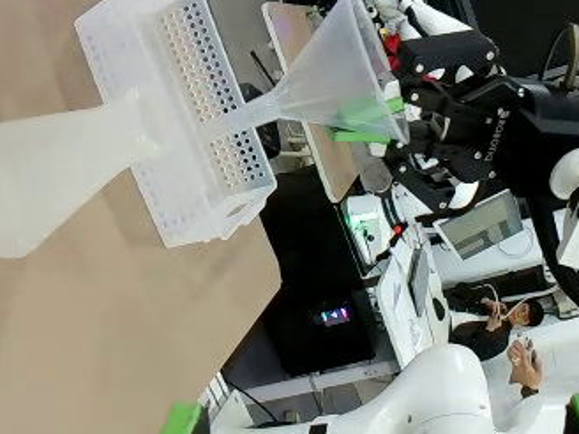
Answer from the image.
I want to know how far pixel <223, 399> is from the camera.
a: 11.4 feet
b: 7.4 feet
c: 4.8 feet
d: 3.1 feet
d: 3.1 feet

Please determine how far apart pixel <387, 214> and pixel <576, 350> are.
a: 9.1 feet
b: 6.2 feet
a: 9.1 feet

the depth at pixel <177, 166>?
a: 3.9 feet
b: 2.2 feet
b: 2.2 feet

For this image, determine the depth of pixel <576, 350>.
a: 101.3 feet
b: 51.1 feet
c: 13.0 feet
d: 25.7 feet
c: 13.0 feet

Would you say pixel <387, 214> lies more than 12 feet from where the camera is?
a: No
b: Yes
a: No

